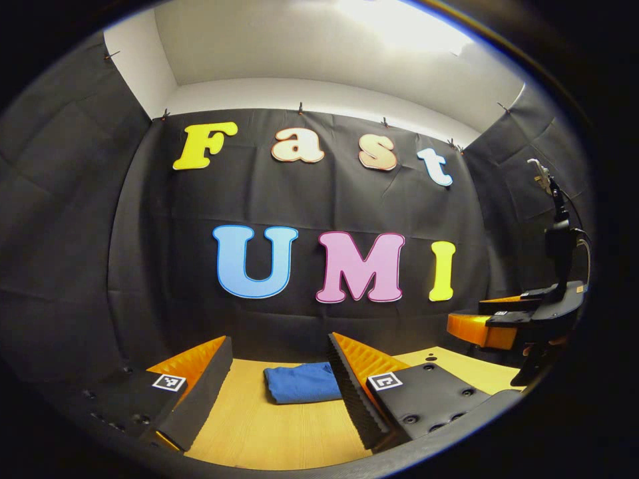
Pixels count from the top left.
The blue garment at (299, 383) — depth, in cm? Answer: ~60.4 centimeters
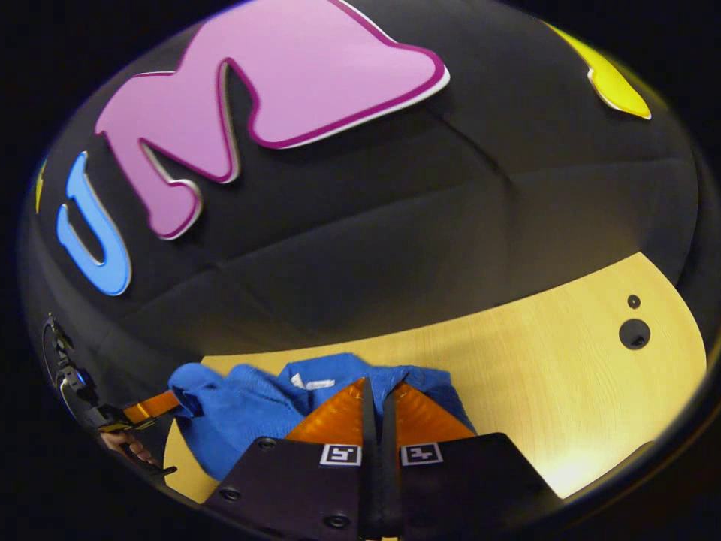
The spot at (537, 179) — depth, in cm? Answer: ~17.4 centimeters
